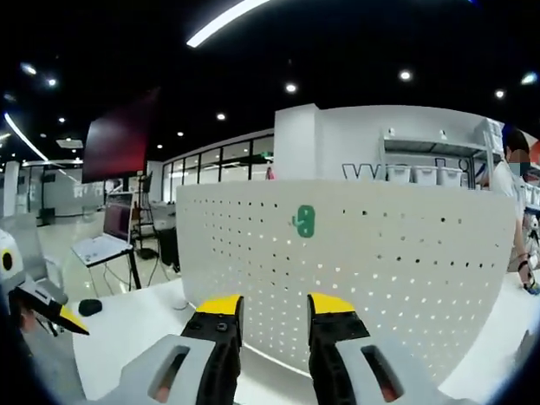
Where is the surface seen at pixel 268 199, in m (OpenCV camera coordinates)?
(-0.003, -0.005, 0.281)

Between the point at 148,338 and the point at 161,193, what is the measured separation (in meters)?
6.437

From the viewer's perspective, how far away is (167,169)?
5.731 meters

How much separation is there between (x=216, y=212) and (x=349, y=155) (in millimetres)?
2549

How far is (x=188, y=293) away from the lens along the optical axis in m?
0.472

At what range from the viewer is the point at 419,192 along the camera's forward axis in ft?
0.514

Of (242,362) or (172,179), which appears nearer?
(242,362)

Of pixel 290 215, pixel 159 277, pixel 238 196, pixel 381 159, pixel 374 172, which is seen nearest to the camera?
pixel 290 215

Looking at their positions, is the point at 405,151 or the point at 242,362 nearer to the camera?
the point at 242,362

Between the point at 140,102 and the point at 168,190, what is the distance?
19.309 ft

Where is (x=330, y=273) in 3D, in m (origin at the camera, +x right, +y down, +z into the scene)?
(0.081, 0.095, 0.223)

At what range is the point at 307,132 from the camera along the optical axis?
2.572 metres

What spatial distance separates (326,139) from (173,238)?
2.748 metres

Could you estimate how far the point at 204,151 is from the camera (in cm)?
508.3

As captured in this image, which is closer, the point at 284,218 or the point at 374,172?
the point at 284,218

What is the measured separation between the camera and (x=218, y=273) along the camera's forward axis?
365mm

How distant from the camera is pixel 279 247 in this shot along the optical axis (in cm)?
27.1

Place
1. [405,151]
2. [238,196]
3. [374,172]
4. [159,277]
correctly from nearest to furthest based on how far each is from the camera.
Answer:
[238,196]
[405,151]
[159,277]
[374,172]

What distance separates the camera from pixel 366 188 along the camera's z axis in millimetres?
196

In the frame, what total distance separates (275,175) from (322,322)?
112.86 inches

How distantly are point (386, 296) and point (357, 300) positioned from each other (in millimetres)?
40

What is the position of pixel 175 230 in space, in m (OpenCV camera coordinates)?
(-1.395, 0.396, 2.429)

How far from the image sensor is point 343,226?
214 millimetres
